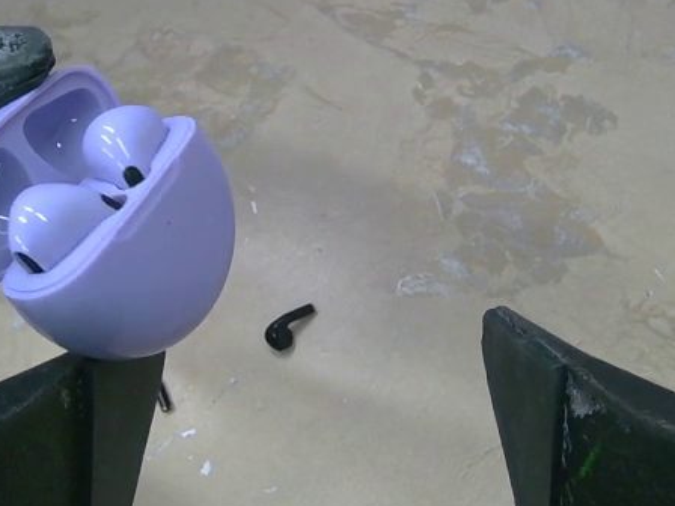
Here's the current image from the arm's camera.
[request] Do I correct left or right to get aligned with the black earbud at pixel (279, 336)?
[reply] Left
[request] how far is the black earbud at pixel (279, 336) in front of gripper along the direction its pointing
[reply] 3.5in
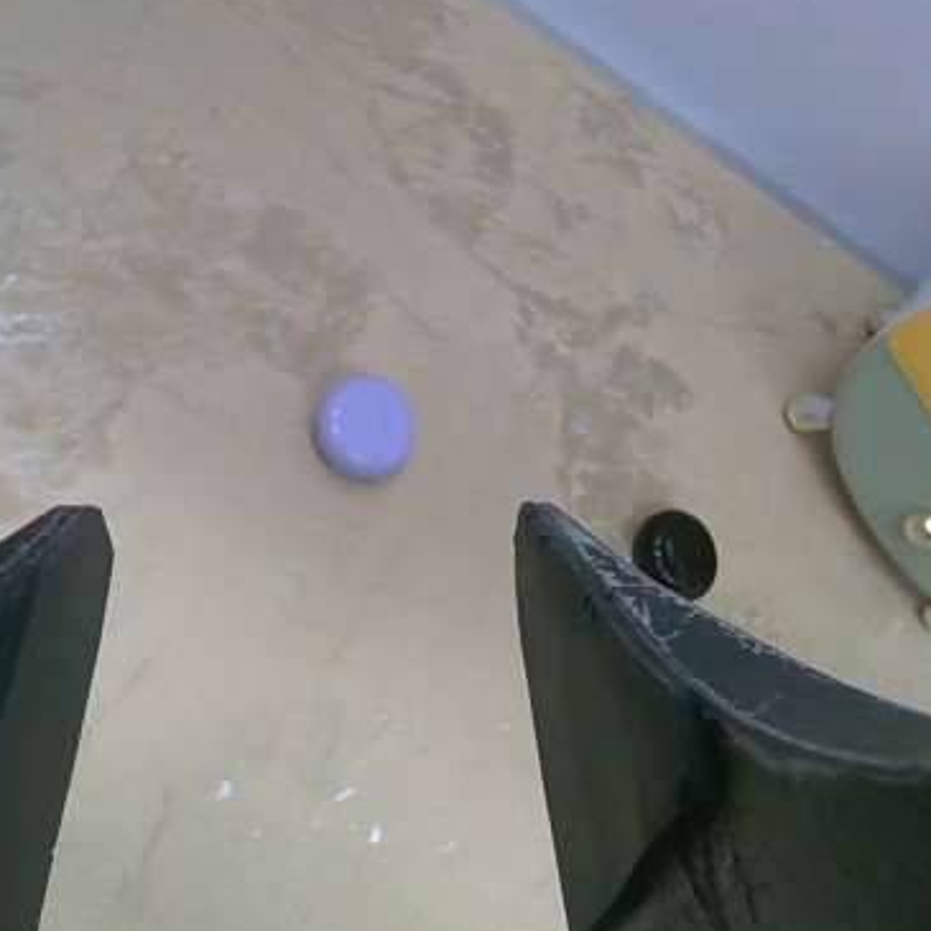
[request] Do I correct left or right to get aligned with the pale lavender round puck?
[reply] Right
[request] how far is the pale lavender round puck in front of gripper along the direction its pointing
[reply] 8.2in
